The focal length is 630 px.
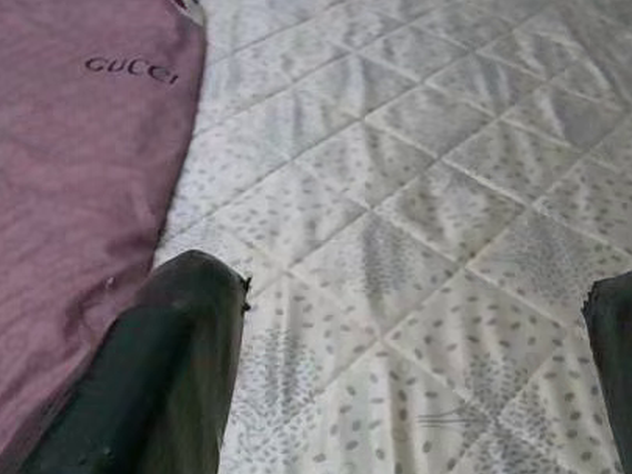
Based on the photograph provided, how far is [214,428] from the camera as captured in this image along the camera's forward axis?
0.088 metres

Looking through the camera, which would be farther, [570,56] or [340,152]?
[570,56]

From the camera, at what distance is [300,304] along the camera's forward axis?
1.601ft

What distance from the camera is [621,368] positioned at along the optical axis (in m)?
0.089

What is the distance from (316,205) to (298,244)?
0.048 m

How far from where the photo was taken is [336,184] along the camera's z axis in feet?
1.906

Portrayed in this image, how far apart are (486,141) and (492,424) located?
0.307 m

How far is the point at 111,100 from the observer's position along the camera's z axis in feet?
2.102

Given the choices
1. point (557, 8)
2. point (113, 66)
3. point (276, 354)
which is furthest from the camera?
point (557, 8)

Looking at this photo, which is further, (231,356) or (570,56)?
(570,56)

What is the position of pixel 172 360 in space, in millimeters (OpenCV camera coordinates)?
(-15, 14, 70)

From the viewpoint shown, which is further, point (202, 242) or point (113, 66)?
point (113, 66)

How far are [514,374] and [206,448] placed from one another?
39.0 cm

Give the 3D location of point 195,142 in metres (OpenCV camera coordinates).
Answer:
(-0.115, -0.091, 0.629)

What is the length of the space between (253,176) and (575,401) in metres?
0.335

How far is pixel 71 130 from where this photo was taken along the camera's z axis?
24.01 inches

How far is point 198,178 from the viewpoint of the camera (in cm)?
59.3

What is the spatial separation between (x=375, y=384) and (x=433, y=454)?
6.3cm

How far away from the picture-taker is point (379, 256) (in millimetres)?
519

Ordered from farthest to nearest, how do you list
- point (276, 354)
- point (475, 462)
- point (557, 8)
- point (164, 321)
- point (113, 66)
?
point (557, 8)
point (113, 66)
point (276, 354)
point (475, 462)
point (164, 321)

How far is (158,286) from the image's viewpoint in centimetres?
8.4

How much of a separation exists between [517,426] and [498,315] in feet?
0.300

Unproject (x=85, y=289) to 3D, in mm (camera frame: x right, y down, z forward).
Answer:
(-164, 38, 466)
